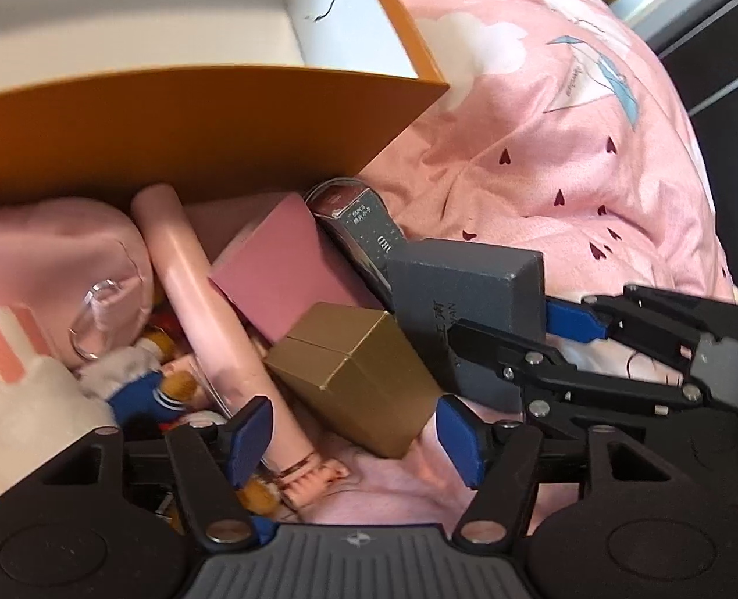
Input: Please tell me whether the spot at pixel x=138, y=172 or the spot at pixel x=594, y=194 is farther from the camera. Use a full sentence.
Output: In this photo, of the spot at pixel x=138, y=172 and the spot at pixel x=594, y=194, the more distant one is the spot at pixel x=594, y=194.
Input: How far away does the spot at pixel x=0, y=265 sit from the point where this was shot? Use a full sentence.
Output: The depth at the spot at pixel x=0, y=265 is 13.9 cm.
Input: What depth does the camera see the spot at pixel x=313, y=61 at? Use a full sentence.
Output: The photo places the spot at pixel x=313, y=61 at a depth of 30.0 cm.
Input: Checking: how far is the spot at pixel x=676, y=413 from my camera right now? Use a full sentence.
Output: Along the camera's viewing axis, the spot at pixel x=676, y=413 is 11.3 cm out.
